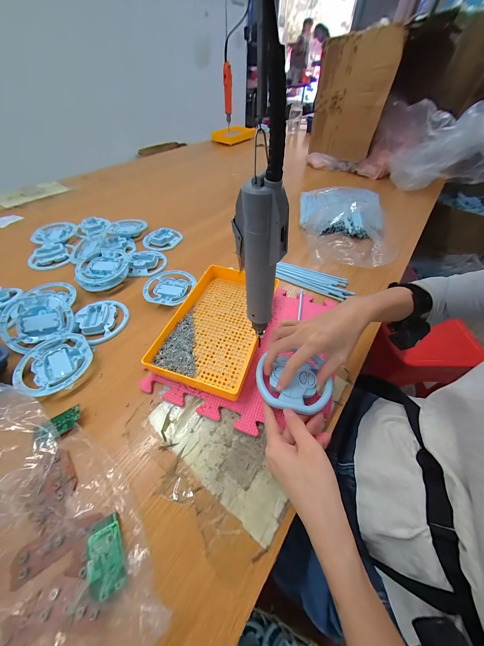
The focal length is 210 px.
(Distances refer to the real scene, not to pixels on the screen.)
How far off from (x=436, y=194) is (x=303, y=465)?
105.8 cm

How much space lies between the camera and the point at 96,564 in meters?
0.206

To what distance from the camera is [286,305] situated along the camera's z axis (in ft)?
1.404

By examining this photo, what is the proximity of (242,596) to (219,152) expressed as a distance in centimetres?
152.0

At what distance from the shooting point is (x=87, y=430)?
0.286 m

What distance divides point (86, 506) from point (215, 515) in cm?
14.3

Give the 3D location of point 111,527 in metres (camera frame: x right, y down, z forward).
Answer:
(-0.137, 0.216, 0.225)

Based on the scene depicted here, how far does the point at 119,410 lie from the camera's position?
0.304 meters

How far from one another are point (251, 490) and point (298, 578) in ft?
0.538

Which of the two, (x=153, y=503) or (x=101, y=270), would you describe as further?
(x=101, y=270)

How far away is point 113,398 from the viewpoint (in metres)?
0.314

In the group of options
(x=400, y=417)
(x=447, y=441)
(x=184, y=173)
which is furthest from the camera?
(x=184, y=173)

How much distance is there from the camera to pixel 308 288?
18.52 inches

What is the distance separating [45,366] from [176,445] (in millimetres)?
244

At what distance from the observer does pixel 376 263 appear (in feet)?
1.668

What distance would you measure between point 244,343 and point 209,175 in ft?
3.091

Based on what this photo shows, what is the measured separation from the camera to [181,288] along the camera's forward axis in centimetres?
44.7

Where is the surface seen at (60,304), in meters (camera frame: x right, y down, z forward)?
(-0.321, -0.033, 0.377)

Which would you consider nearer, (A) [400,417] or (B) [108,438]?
(B) [108,438]

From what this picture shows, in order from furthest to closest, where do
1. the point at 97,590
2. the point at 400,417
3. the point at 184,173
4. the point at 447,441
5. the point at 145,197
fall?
the point at 184,173 > the point at 145,197 > the point at 400,417 > the point at 447,441 > the point at 97,590

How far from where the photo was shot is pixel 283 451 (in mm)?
222

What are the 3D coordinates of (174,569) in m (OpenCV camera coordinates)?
(-0.067, 0.244, 0.211)

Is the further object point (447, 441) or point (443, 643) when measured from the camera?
point (447, 441)
